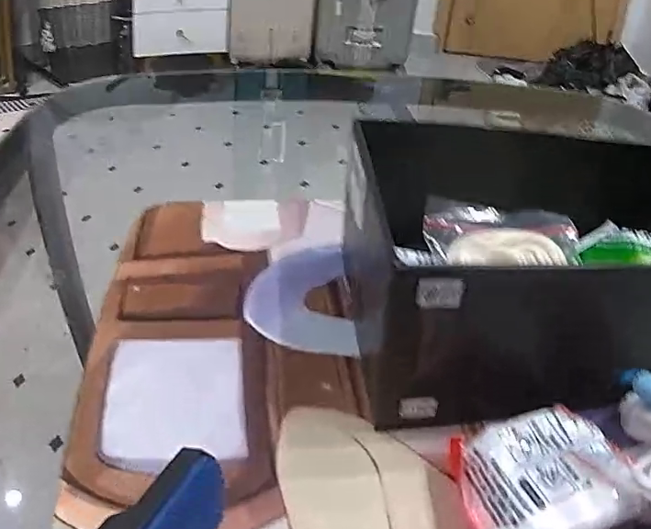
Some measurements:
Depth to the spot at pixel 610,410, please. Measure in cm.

20.6 centimeters.

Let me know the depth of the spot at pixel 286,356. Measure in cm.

23.4 centimeters.

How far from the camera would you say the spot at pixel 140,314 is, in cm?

25.2 centimeters.

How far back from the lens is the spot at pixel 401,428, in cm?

20.1 centimeters.

